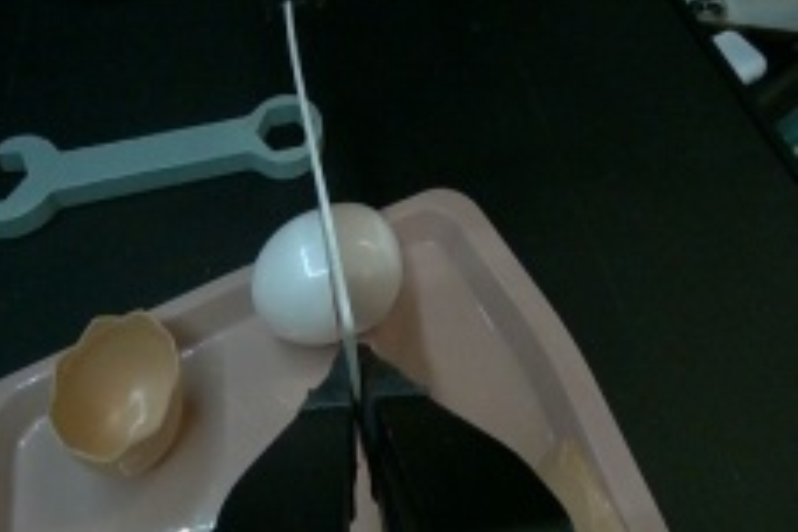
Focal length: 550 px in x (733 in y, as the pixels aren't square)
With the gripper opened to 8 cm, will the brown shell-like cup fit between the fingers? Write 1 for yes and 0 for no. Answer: 1
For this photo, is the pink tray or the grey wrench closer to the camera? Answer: pink tray
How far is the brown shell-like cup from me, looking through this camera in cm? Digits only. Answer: 19.5
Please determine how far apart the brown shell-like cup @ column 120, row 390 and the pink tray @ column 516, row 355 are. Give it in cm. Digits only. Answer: 14.5
